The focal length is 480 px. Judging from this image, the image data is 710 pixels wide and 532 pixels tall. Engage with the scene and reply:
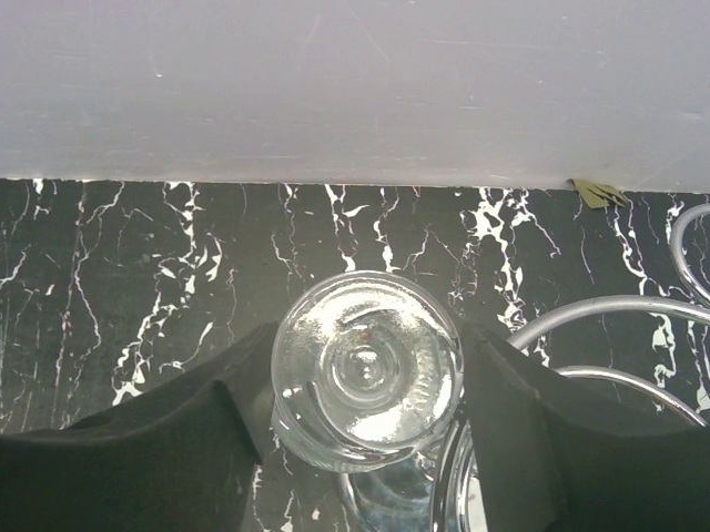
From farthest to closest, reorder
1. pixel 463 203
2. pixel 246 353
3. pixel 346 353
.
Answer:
pixel 463 203
pixel 346 353
pixel 246 353

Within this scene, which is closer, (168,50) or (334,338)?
(334,338)

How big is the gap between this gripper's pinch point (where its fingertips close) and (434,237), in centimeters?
27.5

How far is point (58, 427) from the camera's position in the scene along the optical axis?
1.106 ft

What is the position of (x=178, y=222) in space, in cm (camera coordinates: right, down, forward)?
(-14.0, -3.5, 38.9)

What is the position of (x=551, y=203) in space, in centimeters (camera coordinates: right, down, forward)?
(18.2, -5.8, 43.6)

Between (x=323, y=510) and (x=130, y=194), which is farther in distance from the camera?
(x=130, y=194)

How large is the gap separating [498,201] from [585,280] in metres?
0.104

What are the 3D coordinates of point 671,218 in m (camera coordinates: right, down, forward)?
(0.305, -0.046, 0.447)

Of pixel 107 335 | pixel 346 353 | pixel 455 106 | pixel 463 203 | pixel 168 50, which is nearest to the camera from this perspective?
pixel 346 353

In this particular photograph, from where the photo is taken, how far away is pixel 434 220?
41.6 cm

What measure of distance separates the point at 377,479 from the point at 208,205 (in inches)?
9.78

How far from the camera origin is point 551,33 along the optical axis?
0.891 feet

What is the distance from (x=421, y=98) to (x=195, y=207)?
199 millimetres

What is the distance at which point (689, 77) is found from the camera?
0.310 m

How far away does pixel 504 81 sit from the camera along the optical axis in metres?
0.308

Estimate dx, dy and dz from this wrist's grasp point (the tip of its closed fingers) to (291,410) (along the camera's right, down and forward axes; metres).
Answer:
(-0.016, 0.020, -0.018)

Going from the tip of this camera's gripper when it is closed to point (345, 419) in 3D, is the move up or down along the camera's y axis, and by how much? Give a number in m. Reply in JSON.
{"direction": "down", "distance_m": 0.023}

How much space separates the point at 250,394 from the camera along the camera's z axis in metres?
0.113

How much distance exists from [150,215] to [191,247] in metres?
0.042

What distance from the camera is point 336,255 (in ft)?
1.302

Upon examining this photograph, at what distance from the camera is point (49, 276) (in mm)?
366

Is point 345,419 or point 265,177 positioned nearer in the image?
point 345,419

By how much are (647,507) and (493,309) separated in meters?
0.357

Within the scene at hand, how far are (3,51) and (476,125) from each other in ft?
0.961

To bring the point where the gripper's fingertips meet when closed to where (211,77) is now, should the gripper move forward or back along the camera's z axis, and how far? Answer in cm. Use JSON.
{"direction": "forward", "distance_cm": 14.4}

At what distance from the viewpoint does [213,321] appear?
37.0 cm
